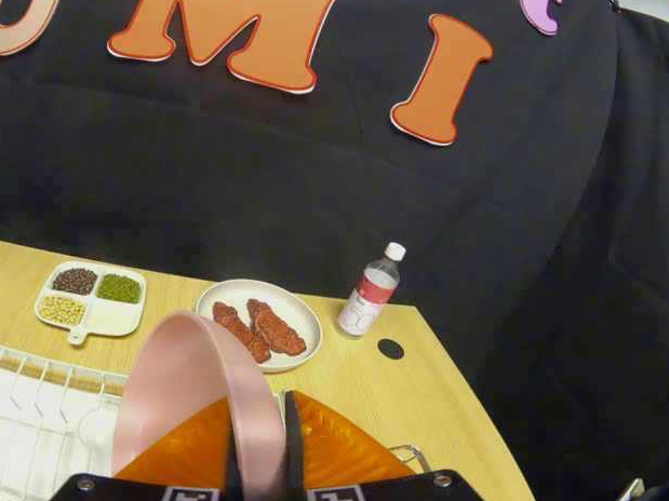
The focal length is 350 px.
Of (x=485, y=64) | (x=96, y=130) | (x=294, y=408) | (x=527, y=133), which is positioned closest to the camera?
(x=294, y=408)

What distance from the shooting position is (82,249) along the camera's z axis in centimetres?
53.6

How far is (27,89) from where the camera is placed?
1.163 feet

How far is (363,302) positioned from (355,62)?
1.456 feet

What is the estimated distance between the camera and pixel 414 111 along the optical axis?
581 mm

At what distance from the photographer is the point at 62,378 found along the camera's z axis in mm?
278

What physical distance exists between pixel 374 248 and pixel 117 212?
494mm

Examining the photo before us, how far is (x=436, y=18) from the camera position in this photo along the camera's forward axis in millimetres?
492

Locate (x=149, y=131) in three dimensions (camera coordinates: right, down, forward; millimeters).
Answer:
(-281, -220, 473)

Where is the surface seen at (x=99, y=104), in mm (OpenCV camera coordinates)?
(-353, -271, 420)

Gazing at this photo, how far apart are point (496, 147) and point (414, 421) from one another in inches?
23.98

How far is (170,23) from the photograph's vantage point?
0.39 m

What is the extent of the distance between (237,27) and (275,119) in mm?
187

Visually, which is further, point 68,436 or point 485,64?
point 485,64

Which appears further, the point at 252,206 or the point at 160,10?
the point at 252,206

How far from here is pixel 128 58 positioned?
1.301ft

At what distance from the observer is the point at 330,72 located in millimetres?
506

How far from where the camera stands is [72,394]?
268mm

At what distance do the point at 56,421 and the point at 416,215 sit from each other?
696 millimetres

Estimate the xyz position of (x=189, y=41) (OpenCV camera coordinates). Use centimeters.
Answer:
(-19.8, -36.9, 41.5)

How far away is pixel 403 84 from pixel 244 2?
0.31m

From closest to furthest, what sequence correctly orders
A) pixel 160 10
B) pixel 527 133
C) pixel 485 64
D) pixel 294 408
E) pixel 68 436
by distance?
pixel 294 408 < pixel 68 436 < pixel 160 10 < pixel 485 64 < pixel 527 133

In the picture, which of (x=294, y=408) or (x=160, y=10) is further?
(x=160, y=10)
